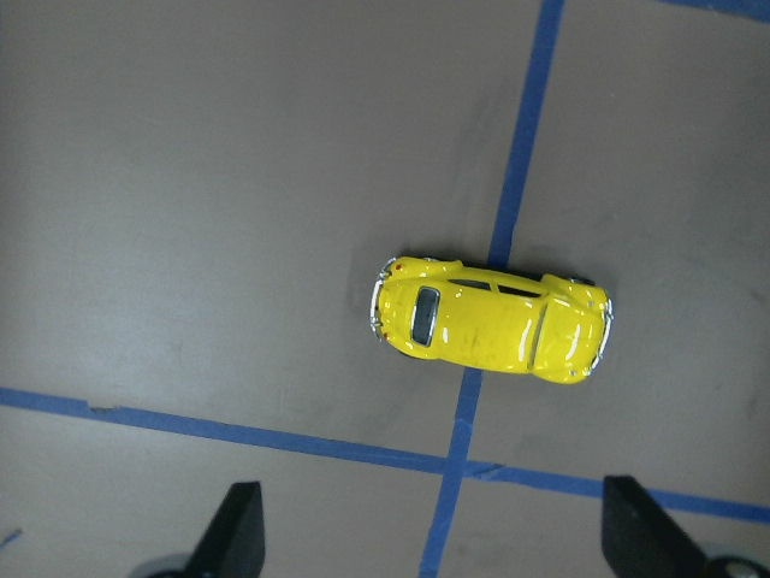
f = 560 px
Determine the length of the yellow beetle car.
11.0 cm
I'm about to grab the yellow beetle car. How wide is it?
4.3 cm
